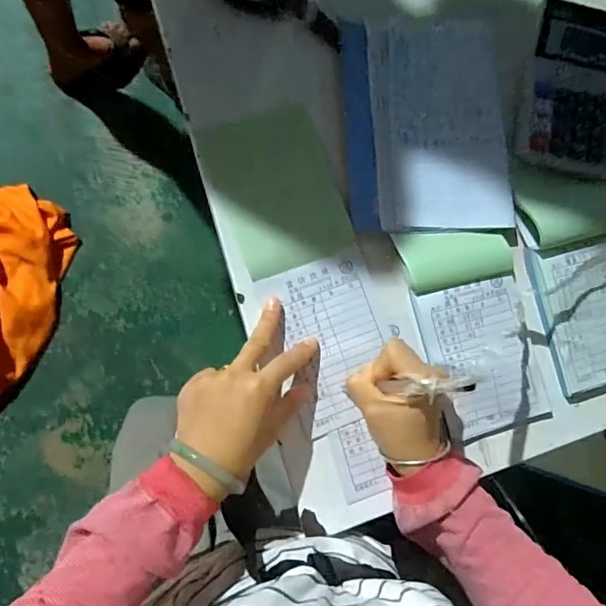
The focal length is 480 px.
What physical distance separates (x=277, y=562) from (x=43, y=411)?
0.995m

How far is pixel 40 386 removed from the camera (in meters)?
1.164

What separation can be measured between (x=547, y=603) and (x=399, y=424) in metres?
0.157

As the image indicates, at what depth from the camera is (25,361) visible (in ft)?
3.749

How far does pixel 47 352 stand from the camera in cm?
117.5

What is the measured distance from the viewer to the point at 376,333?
0.438 meters

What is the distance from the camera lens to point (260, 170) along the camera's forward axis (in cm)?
43.5

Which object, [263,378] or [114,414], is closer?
[263,378]

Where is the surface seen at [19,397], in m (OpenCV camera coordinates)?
(-0.681, 0.228, 1.147)

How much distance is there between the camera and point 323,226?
0.439 meters

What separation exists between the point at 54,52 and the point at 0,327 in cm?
67.5

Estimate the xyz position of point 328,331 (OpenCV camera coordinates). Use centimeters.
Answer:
(2.3, 2.6, 43.2)

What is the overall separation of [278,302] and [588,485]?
2.468 ft

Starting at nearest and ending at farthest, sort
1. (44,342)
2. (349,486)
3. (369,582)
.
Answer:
(369,582) < (349,486) < (44,342)

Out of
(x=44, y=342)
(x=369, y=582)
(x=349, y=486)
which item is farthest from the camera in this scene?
(x=44, y=342)

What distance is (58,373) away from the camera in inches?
46.36

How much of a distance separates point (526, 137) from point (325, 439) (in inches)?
13.80

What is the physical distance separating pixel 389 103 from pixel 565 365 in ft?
0.992

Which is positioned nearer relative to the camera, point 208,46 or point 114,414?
point 208,46

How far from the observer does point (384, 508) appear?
0.423 meters

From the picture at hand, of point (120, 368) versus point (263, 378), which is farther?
point (120, 368)

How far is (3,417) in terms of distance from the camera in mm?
1135

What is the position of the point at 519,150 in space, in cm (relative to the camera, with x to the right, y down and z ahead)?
(21.4, -15.0, 47.0)
